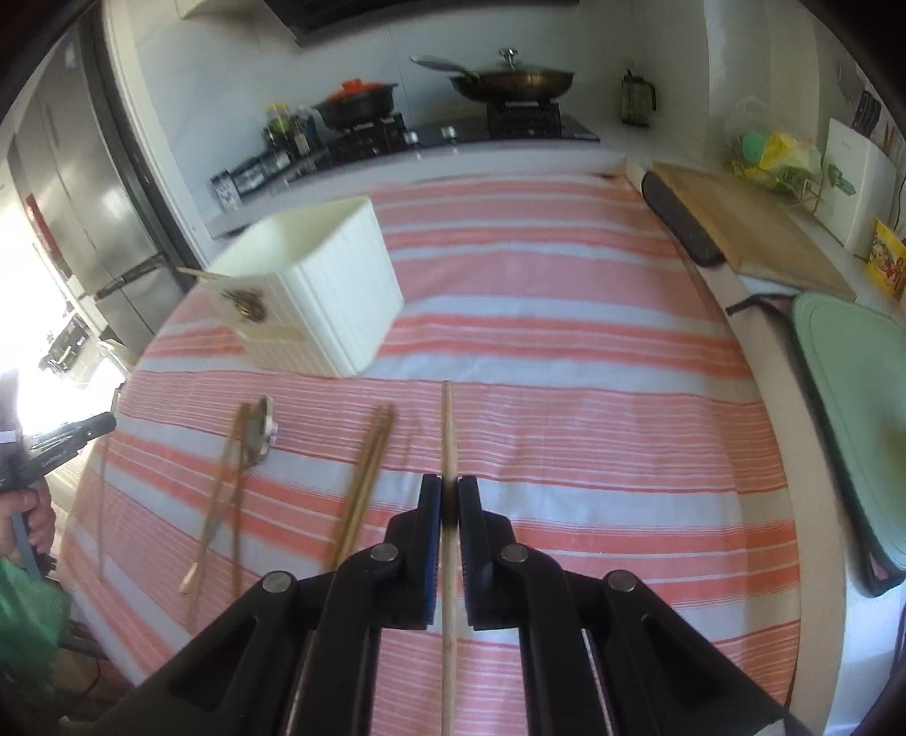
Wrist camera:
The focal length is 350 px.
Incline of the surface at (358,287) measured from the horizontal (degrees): 90
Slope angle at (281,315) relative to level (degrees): 88
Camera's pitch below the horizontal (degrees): 48
